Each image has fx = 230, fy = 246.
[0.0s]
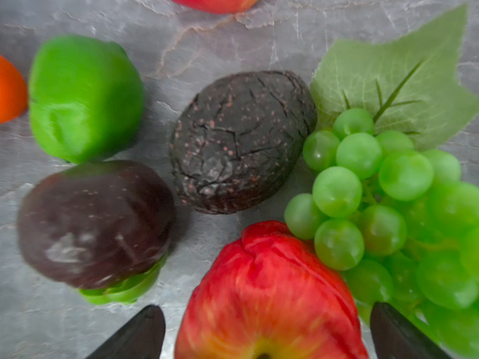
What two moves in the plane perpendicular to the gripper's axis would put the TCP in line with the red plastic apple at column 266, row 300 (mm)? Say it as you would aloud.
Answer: One millimetre right; twenty-seven millimetres up.
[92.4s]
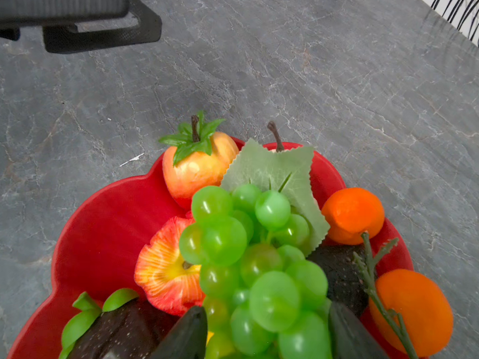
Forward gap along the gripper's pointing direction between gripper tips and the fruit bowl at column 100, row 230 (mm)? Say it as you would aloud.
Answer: Seventy-five millimetres.
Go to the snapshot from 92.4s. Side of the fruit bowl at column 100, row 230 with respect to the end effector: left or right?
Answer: Left.
